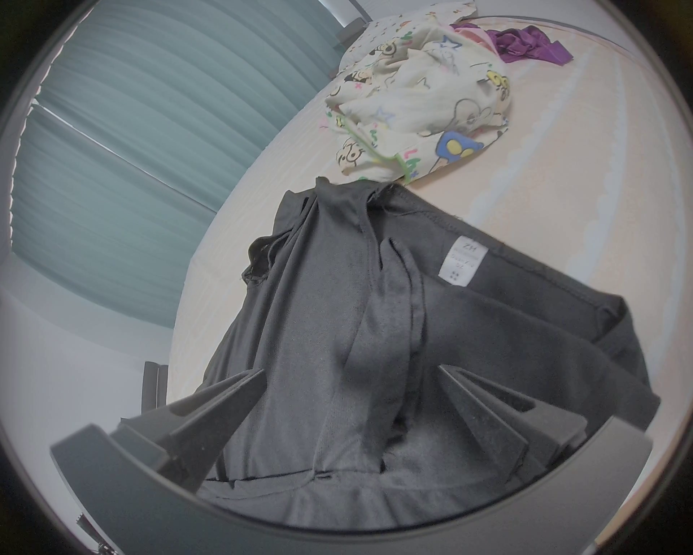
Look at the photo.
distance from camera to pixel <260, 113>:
96.0 cm
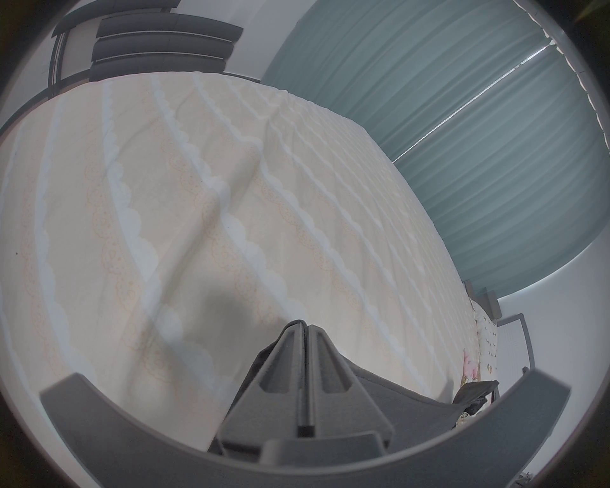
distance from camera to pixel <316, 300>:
14.8 cm
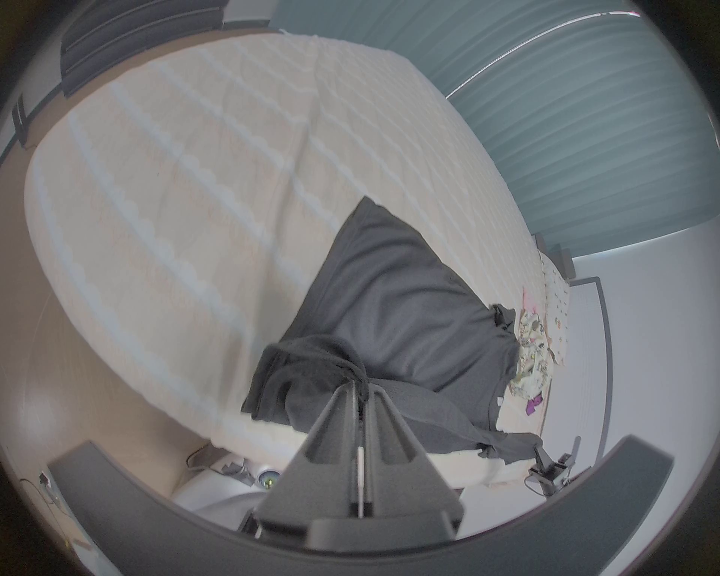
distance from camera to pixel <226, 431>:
12.9 cm
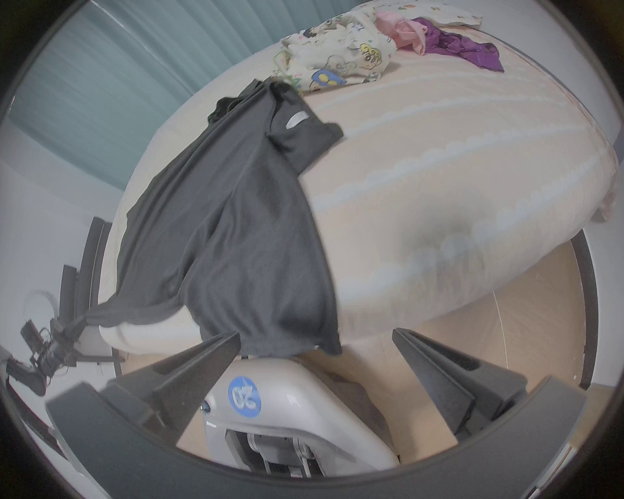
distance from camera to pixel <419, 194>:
11.6 cm
